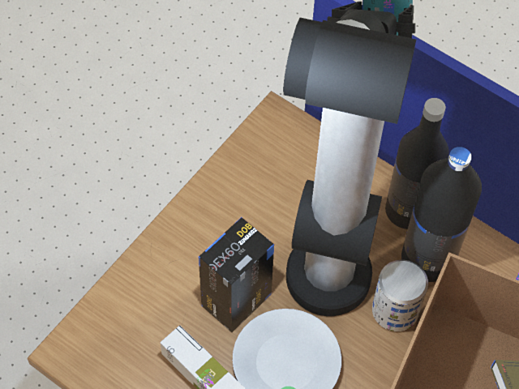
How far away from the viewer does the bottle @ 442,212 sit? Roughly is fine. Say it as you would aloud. one hundred sixty-six centimetres
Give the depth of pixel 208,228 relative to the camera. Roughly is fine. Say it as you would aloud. one hundred eighty-nine centimetres
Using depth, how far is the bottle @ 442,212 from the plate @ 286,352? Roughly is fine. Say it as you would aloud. thirty-three centimetres
